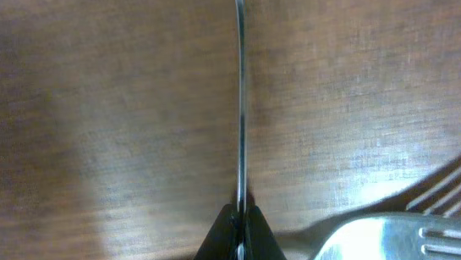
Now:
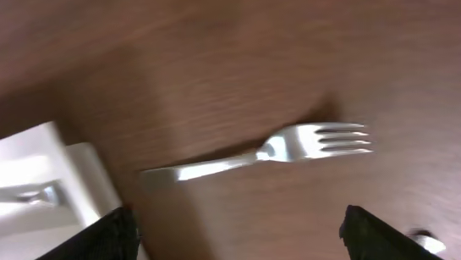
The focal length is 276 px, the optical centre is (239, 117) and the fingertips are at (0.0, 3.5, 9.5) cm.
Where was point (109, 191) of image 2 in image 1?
out of view
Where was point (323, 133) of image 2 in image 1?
[436, 238]
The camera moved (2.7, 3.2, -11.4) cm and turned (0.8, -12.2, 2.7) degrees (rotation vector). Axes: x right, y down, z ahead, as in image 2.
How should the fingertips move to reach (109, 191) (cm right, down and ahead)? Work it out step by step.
Match in image 1: out of view, so can't triangulate
Depth ≈ 24.9 cm
Right of the camera = (x - centre x) × depth / focal length = (109 - 239) × 24.9 / 276 = -11.7 cm
Down from the camera = (y - centre y) × depth / focal length = (191 - 117) × 24.9 / 276 = 6.7 cm
From the fingertips = (right, down, depth) - fingertips = (-11.7, 6.7, 24.9) - (0.0, 3.5, 9.5) = (-11.7, 3.2, 15.4) cm
Is that point where the fingertips would close? no
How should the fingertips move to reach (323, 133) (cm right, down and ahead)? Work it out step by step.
Match in image 1: (436, 238)
Lens distortion: small
Corrected for the turn = (436, 238) rotated by (-0.8, 12.2, -2.7) degrees = (552, 256)
Disparity in x = 552 - 323 = 229 px
Pixels from centre = 552 - 239 = 313 px
Depth = (focal length × move right - pixels from centre × move ahead) / disparity = (276 × 2.7 - 313 × (-11.4)) / 229 = (745.2 - (-3568.2)) / 229 = 4313.4 / 229 = 18.8 cm
Right of the camera = (x - centre x) × depth / focal length = (323 - 239) × 18.8 / 276 = 5.7 cm
Down from the camera = (y - centre y) × depth / focal length = (133 - 117) × 18.8 / 276 = 1.1 cm
From the fingertips = (right, down, depth) - fingertips = (5.7, 1.1, 18.8) - (0.0, 3.5, 9.5) = (5.7, -2.4, 9.3) cm
Is that point where the fingertips would close? no
